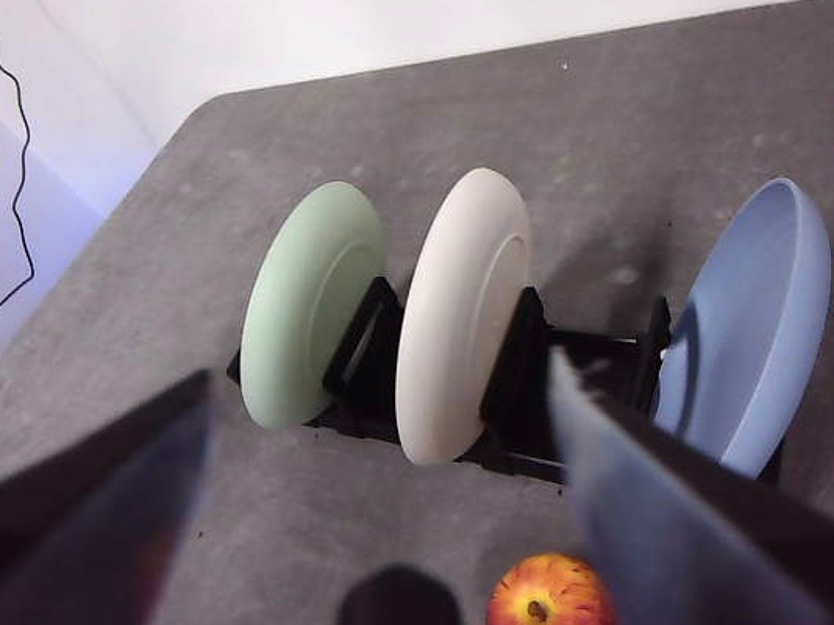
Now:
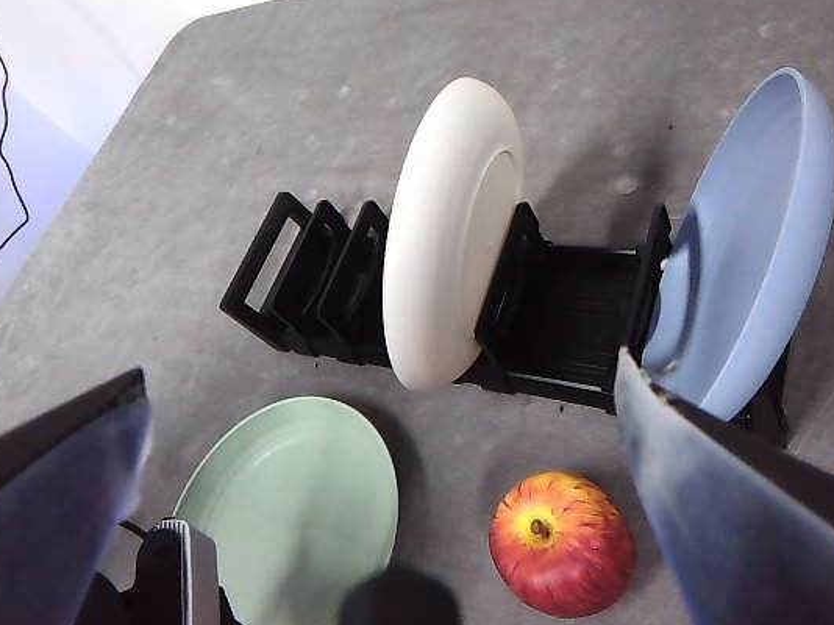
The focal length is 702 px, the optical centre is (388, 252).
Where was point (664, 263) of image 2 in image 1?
[663, 353]
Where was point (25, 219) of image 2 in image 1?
[30, 275]
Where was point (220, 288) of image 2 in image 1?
[224, 353]
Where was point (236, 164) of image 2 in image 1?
[248, 234]
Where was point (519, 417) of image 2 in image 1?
[518, 499]
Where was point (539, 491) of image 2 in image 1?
[538, 572]
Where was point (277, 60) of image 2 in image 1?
[293, 138]
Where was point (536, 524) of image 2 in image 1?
[533, 605]
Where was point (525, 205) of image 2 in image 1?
[531, 289]
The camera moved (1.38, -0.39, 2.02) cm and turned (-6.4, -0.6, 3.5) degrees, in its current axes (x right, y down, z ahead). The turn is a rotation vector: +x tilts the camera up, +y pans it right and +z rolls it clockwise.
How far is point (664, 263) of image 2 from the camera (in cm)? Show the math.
Match in image 1: (663, 353)
Lens distortion: small
Without the rotation = (663, 353) rotated by (6.4, 0.6, -3.5) degrees = (672, 257)
Parallax in x = 672 - 664 = 8 px, too small to triangulate
Depth by eye: about 46.1 cm
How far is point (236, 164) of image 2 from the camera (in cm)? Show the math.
Match in image 1: (248, 234)
Lens distortion: small
Without the rotation = (248, 234) rotated by (6.4, 0.6, -3.5) degrees = (251, 164)
Parallax in x = 251 - 236 = 15 px
Pixels from centre = 251 - 388 = -137 px
Depth = (focal length * move right - pixels from centre * move ahead) / parallax = (702 * 1.38 - (-137) * 2.02) / 15 = (968.76 - (-276.74)) / 15 = 1245.5 / 15 = 83.0 cm
